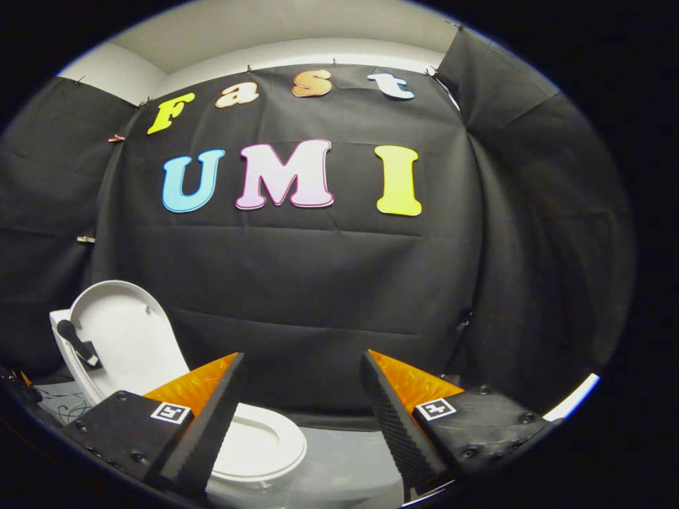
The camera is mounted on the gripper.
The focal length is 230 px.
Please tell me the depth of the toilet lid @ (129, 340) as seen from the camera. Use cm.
From where the picture was taken, the toilet lid @ (129, 340) is about 36.7 centimetres away.

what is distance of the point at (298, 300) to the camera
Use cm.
The distance from the camera to the point at (298, 300) is 75.7 centimetres.

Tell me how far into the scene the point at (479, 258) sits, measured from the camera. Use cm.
In this image, the depth of the point at (479, 258) is roughly 75.0 centimetres.

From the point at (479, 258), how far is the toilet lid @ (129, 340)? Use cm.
Straight-line distance, the point at (479, 258) to the toilet lid @ (129, 340): 115.0 centimetres.

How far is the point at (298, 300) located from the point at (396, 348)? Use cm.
Going straight from the point at (298, 300) to the point at (396, 348) covers 39.6 centimetres.

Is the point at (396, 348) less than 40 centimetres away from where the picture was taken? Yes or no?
no

